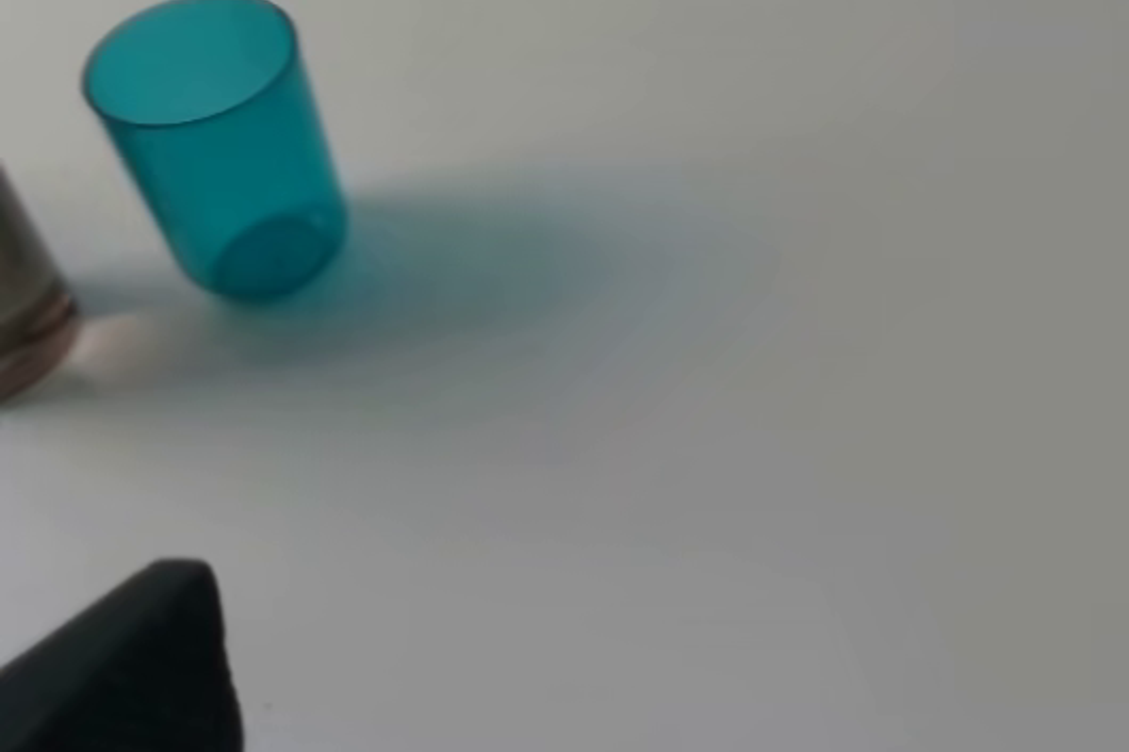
How wide is the cup @ (x=197, y=88) from the gripper's point of view?

6.2 centimeters

Longest visible extent of the cup @ (x=197, y=88)?

10.5 centimeters

